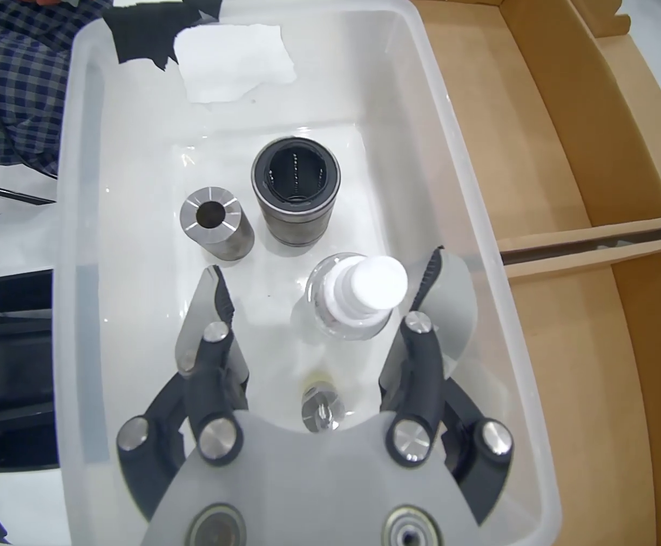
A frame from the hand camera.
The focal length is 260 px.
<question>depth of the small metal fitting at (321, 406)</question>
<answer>147 millimetres or so.</answer>
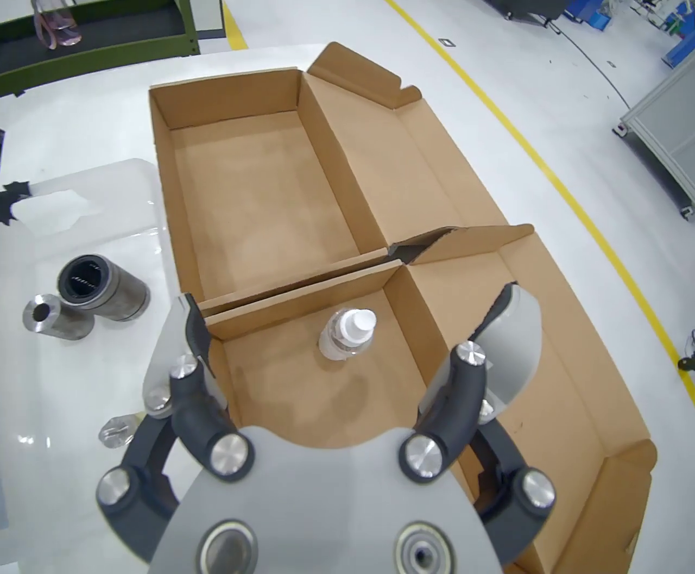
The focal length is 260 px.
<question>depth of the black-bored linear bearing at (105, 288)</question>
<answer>227 millimetres or so.</answer>
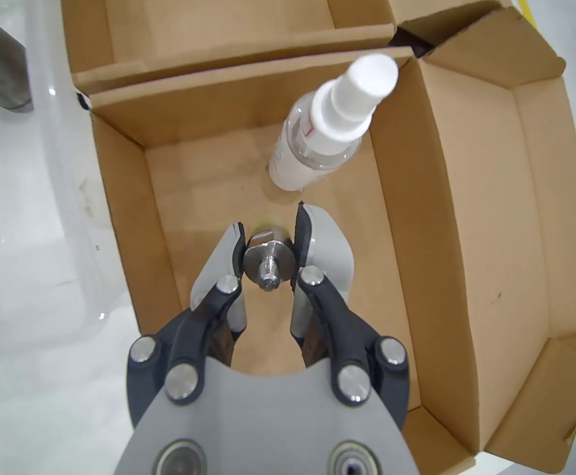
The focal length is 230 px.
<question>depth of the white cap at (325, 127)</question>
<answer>91 millimetres or so.</answer>
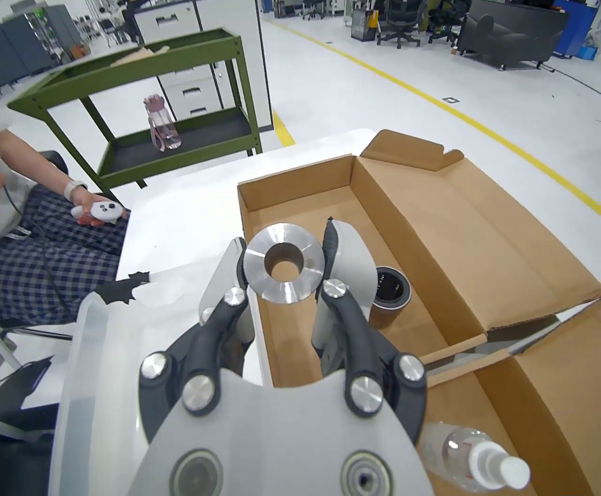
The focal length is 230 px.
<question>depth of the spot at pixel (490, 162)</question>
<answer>1378 millimetres or so.</answer>
